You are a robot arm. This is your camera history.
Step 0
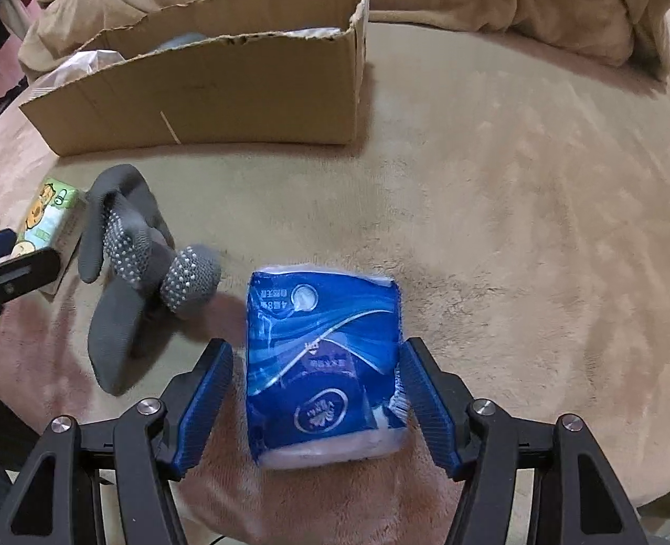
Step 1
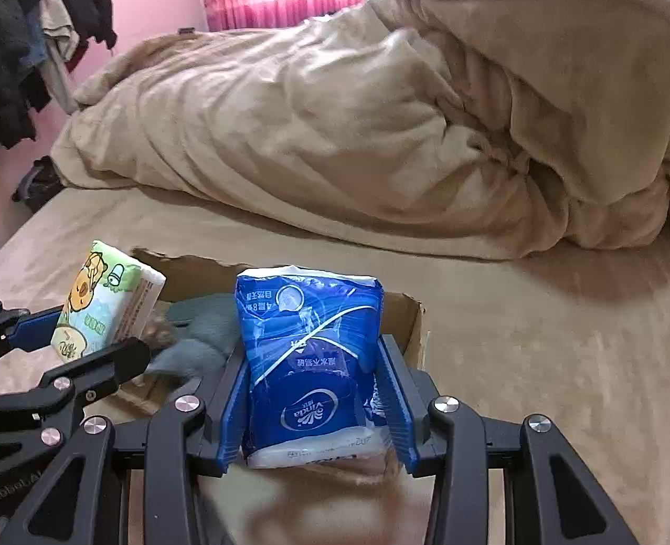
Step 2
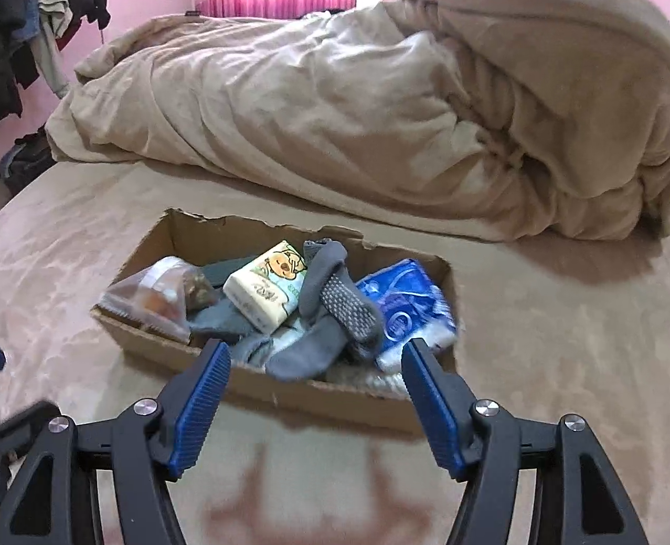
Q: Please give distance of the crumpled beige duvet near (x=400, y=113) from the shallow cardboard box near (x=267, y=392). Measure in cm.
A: 29.4
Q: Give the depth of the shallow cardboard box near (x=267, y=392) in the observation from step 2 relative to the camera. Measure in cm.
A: 19.6
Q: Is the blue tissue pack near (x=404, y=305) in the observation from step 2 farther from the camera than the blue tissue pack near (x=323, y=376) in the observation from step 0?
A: Yes
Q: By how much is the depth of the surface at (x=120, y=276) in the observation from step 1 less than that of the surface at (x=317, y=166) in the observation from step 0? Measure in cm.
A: 4.6
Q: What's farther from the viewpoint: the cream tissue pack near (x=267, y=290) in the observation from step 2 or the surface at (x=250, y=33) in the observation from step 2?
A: surface at (x=250, y=33) in the observation from step 2
